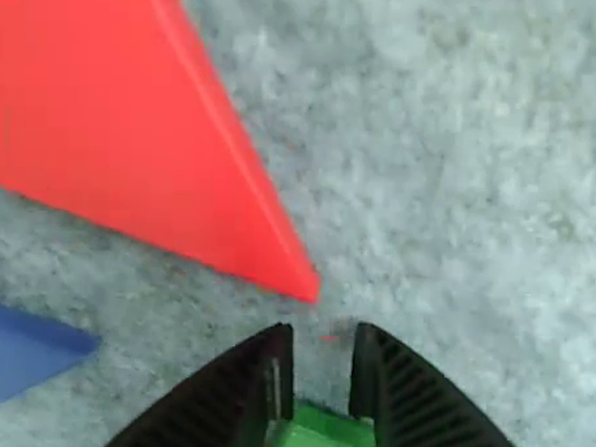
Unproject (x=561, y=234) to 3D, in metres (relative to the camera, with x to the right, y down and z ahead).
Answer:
(0.048, 0.002, 0.106)

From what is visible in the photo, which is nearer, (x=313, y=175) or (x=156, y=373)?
(x=313, y=175)

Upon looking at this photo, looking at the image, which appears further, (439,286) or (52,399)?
(52,399)

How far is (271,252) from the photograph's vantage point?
0.352 ft

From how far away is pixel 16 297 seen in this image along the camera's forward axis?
0.435 feet

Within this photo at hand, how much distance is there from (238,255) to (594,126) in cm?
6.6

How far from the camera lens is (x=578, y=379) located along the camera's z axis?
119 millimetres

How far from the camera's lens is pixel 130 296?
0.128 m

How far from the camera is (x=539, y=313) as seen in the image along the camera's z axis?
114 millimetres

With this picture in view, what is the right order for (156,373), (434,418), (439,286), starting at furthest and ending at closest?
(156,373), (439,286), (434,418)

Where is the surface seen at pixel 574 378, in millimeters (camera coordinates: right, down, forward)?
(57, 32, 119)

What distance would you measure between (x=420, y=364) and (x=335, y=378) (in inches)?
1.11

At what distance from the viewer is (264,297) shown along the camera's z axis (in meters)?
0.123

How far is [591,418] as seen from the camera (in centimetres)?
12.2

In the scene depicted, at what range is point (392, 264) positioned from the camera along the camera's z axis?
0.376 ft

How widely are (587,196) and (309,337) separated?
2.42 inches

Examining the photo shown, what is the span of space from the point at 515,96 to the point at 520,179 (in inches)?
0.59

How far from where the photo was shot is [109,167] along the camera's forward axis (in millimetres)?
104

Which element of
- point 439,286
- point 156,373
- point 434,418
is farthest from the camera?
point 156,373

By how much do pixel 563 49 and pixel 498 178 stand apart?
2.4 cm

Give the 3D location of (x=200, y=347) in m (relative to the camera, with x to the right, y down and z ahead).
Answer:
(-0.021, 0.027, 0.131)

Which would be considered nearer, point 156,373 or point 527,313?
point 527,313
